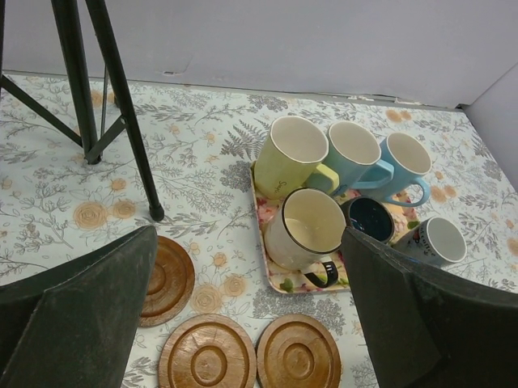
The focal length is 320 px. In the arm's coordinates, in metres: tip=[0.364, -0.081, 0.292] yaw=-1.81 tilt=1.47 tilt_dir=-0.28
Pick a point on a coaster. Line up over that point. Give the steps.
Coaster: at (209, 352)
Where the gripper would land: (181, 335)
Error right in the picture ≈ 0.034 m
Error up in the picture ≈ -0.015 m
Picture right, in the arm's axes = (cos(yaw), sin(yaw)) = (cos(-1.81), sin(-1.81)) = (-0.237, -0.972)
Picture up, in the arm's axes = (-sin(yaw), cos(yaw)) = (0.972, -0.237)
Move = error right * picture right + error up * picture up = 0.034 * (-0.237, -0.972) + (-0.015) * (0.972, -0.237) = (-0.023, -0.029) m
New position = tip + move = (0.364, -0.081) + (-0.023, -0.029) = (0.341, -0.110) m
Length of the move = sqrt((-0.023)^2 + (-0.029)^2) = 0.037 m
Already lined up (within 0.02 m)? 0.037 >= 0.02, so no
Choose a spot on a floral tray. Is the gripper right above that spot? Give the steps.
Floral tray: at (285, 280)
Where the gripper would land: (181, 335)
Error right in the picture ≈ 0.131 m
Error up in the picture ≈ 0.077 m
Picture right, in the arm's axes = (cos(yaw), sin(yaw)) = (cos(-1.81), sin(-1.81)) = (-0.237, -0.972)
Picture up, in the arm's axes = (-sin(yaw), cos(yaw)) = (0.972, -0.237)
Move = error right * picture right + error up * picture up = 0.131 * (-0.237, -0.972) + 0.077 * (0.972, -0.237) = (0.044, -0.146) m
New position = tip + move = (0.364, -0.081) + (0.044, -0.146) = (0.408, -0.227) m
Length of the move = sqrt(0.044^2 + (-0.146)^2) = 0.152 m
Lined up (within 0.02 m)? 0.152 >= 0.02, so no
